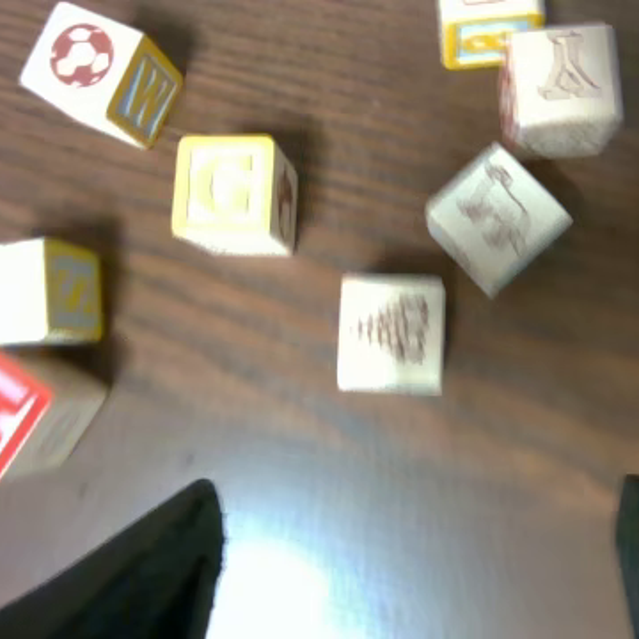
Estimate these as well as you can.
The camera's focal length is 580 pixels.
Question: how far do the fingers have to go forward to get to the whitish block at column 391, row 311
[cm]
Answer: 7.8

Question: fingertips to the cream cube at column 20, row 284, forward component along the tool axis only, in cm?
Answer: 8.6

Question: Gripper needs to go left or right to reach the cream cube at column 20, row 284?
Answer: left

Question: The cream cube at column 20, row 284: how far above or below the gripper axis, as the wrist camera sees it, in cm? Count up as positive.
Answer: +0.9

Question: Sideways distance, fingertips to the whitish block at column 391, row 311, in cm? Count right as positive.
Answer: -0.5

